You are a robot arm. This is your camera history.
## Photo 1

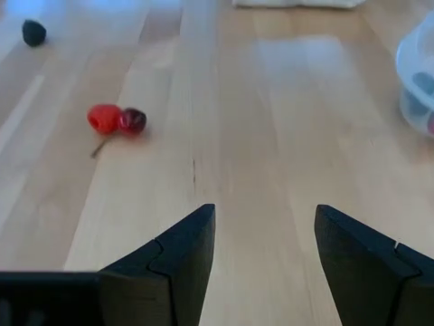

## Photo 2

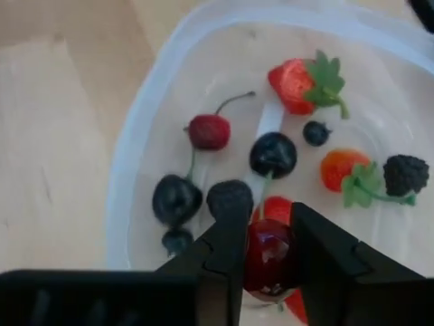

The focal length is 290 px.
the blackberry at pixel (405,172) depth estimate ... 13.9 centimetres
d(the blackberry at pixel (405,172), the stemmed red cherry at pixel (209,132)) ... 10.3 centimetres
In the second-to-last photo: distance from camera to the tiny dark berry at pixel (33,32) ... 34.3 centimetres
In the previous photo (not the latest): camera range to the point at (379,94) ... 26.1 centimetres
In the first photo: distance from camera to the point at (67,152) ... 23.7 centimetres
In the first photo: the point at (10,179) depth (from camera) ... 22.2 centimetres
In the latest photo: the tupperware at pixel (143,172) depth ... 16.8 centimetres
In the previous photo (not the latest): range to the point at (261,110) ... 25.5 centimetres
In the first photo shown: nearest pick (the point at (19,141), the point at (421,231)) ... the point at (421,231)
